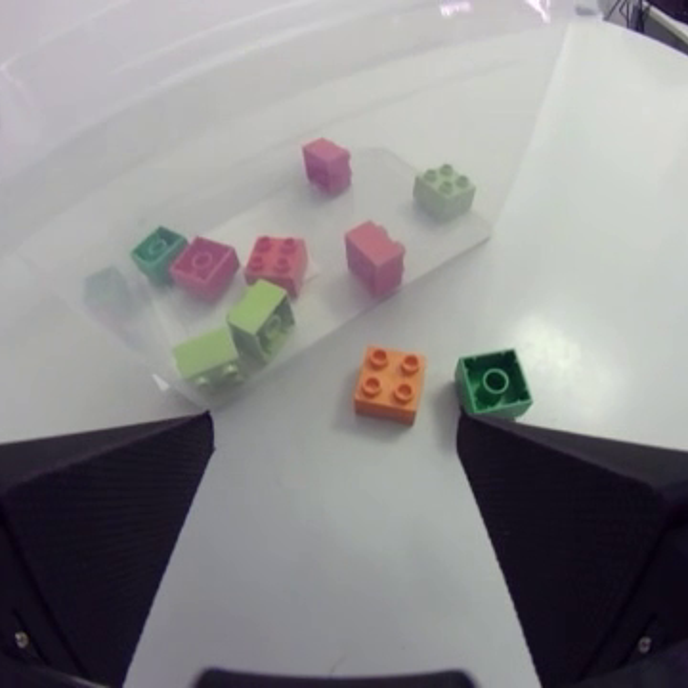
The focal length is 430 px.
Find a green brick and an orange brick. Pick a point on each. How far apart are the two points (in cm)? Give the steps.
Green brick: pixel (494, 385), depth ~ 21.0 cm
Orange brick: pixel (390, 381), depth ~ 21.0 cm
Difference in the image plane ~ 5.4 cm
Depth difference = 21.0 - 21.0 = 0.0 cm
Straight-line distance = sqrt(difference in the image plane**2 + depth difference**2) = sqrt(5.4**2 + 0.0**2) = 5.4 cm
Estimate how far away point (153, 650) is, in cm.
15.4
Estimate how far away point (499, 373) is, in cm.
20.4
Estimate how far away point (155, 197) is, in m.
0.105
